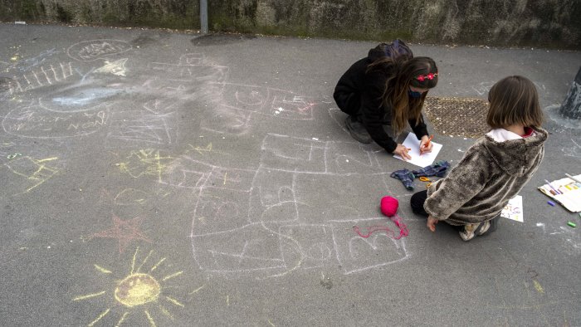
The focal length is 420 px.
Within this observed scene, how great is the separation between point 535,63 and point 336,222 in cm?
473

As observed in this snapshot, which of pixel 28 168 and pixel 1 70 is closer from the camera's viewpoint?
pixel 28 168

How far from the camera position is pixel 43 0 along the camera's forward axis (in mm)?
5883

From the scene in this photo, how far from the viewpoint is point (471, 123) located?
4609 millimetres

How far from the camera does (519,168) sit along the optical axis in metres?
2.57

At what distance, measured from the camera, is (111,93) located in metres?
4.57

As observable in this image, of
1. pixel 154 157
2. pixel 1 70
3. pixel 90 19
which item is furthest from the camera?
pixel 90 19

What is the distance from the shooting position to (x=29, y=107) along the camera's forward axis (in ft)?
13.9

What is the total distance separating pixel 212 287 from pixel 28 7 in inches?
215

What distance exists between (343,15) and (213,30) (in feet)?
6.35

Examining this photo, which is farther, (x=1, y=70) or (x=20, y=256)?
(x=1, y=70)

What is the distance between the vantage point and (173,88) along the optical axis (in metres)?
4.75

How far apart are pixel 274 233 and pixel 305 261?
332 mm

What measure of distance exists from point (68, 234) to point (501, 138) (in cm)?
298

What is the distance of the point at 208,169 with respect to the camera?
3621 mm

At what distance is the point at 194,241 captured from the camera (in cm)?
297

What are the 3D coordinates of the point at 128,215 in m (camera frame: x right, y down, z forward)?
(-1.22, 0.39, 3.12)

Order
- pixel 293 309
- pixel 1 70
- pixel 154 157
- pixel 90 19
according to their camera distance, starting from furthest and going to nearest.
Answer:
pixel 90 19 → pixel 1 70 → pixel 154 157 → pixel 293 309

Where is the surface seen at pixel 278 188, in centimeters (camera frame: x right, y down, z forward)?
(-10, 21, 349)

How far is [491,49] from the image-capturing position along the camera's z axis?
6445 millimetres

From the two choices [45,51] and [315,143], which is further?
[45,51]

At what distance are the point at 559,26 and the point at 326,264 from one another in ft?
19.4

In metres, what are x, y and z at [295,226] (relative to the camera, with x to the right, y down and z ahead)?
(0.03, 0.48, 3.16)
